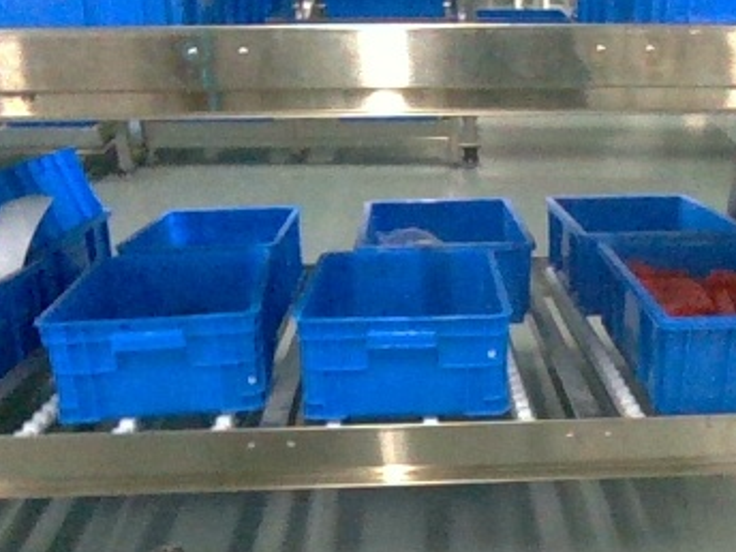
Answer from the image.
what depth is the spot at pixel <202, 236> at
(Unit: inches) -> approx. 82.3 in
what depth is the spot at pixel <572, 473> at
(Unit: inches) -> approx. 49.1 in
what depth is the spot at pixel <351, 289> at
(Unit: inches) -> approx. 65.3 in
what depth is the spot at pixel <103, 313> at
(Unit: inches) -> approx. 62.5 in
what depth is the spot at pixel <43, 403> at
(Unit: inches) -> approx. 56.6 in
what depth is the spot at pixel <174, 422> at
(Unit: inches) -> approx. 54.1 in
